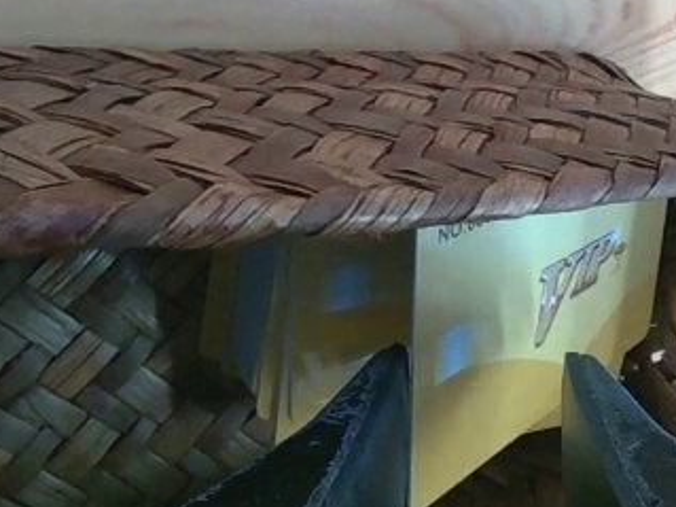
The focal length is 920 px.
[request] Is the spot at pixel (24, 302) in front of the spot at pixel (613, 130), as seen from the camera? Yes or no?
[reply] No
[request] Tell me how far it is between the spot at pixel (446, 221) and the spot at pixel (221, 143). (in inches)
[reply] Just about 1.2 inches.
[request] Camera-to-spot at pixel (221, 143) range (inches)?
[reply] The spot at pixel (221, 143) sits about 4.6 inches away.
[request] Please tell me the depth of the spot at pixel (458, 204) as seen from the camera. (in inches)
[reply] About 4.2 inches from the camera.
[request] If I'm looking through this camera, how far away is the spot at pixel (446, 221) (inches)?
[reply] Somewhere near 4.2 inches.
[request] Depth estimate for the spot at pixel (229, 194), please. (in inches)
[reply] I'd say 3.8 inches.
[request] Camera distance of the spot at pixel (297, 467) (inches)?
[reply] Estimated at 3.7 inches.
